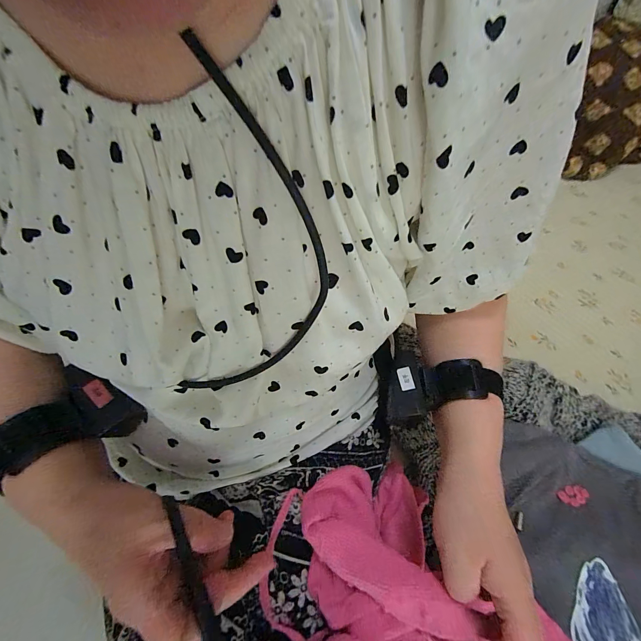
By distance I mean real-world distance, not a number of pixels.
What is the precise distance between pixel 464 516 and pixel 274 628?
169mm

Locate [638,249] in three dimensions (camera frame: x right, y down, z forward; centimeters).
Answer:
(68.4, -15.3, 70.2)

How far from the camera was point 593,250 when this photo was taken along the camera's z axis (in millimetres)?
711

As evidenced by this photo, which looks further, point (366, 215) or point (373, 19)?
point (366, 215)

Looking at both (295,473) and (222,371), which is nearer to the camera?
(222,371)

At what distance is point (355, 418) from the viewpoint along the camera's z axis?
0.34m

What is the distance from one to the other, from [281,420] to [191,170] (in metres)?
0.19

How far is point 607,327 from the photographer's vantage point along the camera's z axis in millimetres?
582

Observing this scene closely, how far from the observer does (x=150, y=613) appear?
190 mm

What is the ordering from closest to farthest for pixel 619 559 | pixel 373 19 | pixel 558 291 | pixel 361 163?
pixel 373 19 → pixel 361 163 → pixel 619 559 → pixel 558 291

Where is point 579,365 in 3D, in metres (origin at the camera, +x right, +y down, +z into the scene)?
(0.422, 0.073, 0.532)

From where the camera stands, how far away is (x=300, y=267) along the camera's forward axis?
183 mm

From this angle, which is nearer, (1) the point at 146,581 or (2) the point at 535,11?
(2) the point at 535,11

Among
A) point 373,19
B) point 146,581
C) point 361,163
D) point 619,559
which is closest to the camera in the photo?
point 373,19

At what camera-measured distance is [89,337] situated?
21.1cm

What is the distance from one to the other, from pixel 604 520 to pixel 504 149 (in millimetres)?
438

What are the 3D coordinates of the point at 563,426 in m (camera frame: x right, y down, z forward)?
(0.319, 0.140, 0.429)

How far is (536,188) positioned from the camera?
0.21 metres

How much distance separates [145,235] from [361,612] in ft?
0.98

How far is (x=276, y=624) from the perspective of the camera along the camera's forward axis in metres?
0.25

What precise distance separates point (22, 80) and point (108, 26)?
1.81 inches

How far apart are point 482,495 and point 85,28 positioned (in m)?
0.35

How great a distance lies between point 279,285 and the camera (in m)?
0.19
